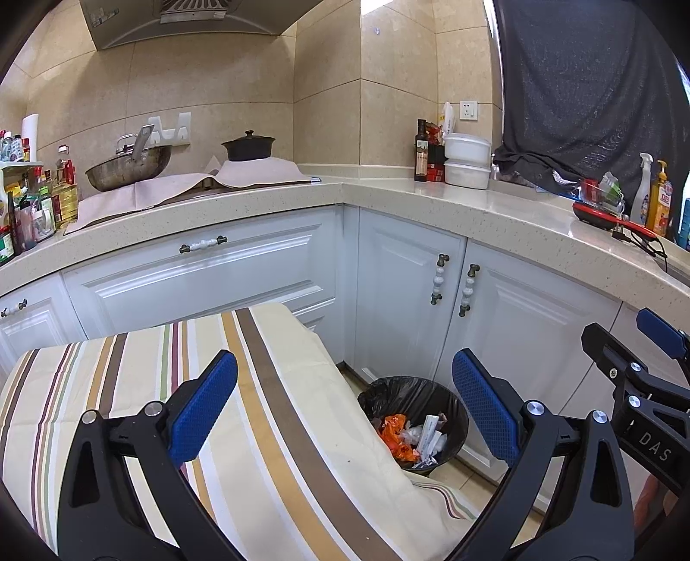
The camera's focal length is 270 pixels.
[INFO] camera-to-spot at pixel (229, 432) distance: 0.27 m
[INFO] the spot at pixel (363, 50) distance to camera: 0.67 m
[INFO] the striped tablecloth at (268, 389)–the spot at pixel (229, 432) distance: 0.09 m
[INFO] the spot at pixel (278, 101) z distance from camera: 1.03 m
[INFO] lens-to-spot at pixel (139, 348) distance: 0.39 m
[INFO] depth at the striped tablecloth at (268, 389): 0.34 m
